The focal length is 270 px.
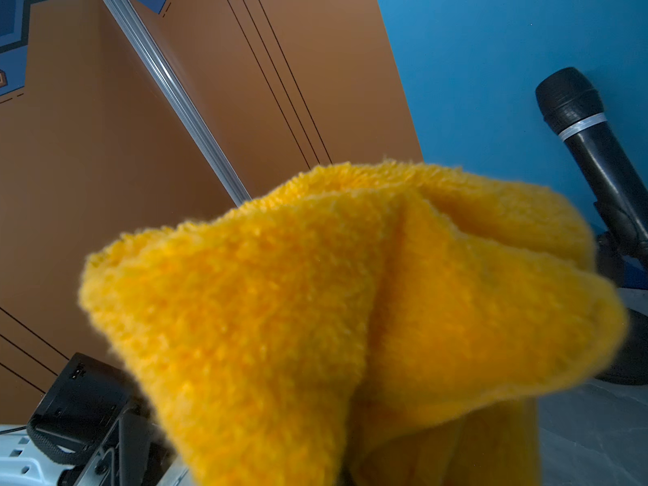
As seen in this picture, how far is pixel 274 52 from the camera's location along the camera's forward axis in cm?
53.3

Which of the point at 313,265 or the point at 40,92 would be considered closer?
the point at 313,265

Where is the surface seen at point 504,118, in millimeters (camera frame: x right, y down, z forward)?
(258, -169, 428)

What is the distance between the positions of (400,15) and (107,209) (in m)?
0.749

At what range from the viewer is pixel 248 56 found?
0.566m

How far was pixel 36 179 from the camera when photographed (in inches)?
21.31

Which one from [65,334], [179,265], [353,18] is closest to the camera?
[179,265]

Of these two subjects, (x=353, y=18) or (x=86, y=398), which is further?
(x=353, y=18)

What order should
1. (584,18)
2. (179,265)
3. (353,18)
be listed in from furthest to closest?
(353,18), (584,18), (179,265)

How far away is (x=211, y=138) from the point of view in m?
0.805

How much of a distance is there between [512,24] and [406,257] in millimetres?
443

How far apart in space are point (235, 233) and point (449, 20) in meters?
0.469

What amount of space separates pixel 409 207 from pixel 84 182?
83.0 cm

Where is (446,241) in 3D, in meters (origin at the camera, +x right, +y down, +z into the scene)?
(0.026, 0.000, 0.063)

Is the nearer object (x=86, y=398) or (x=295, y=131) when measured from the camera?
(x=86, y=398)

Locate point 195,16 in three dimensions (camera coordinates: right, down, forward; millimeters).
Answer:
(-288, -470, 565)

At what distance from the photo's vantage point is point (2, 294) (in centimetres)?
51.0

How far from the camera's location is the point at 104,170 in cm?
63.7

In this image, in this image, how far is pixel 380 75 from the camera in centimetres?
47.1

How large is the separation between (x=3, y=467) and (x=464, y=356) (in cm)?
38.6

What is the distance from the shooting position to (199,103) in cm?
74.0

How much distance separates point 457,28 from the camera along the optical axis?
385 mm

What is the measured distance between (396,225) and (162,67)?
0.905 m
